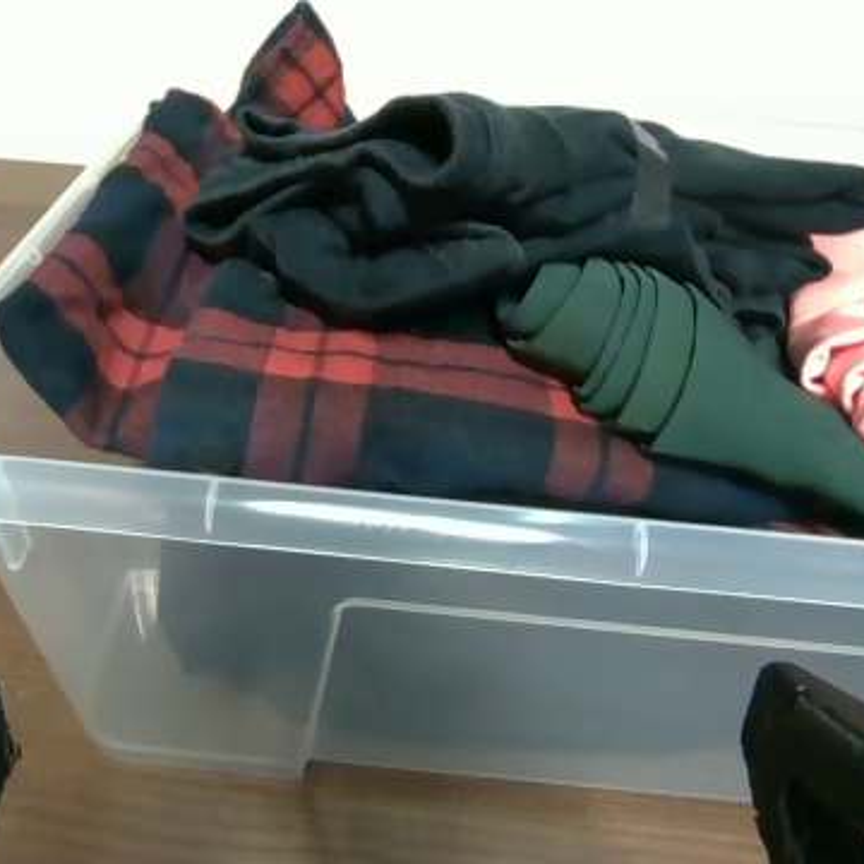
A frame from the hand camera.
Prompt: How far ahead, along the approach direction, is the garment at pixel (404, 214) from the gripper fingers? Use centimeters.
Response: 13.8 cm in the pointing direction.

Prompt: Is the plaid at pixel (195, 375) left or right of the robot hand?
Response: It's left for the plaid at pixel (195, 375).

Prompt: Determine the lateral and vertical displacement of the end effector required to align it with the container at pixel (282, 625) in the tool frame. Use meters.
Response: To line the gripper up with the container at pixel (282, 625) in its own frame, it should move 0.017 m to the left and 0.049 m down.

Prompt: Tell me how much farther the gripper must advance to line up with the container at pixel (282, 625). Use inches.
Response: 2.9 in.

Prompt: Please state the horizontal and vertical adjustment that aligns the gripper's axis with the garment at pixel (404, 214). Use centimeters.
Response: Aligning the claw with the garment at pixel (404, 214) in the gripper frame takes 1.2 cm to the right and 3.4 cm up.

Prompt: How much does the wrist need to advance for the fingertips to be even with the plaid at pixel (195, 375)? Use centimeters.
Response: 11.7 cm forward.

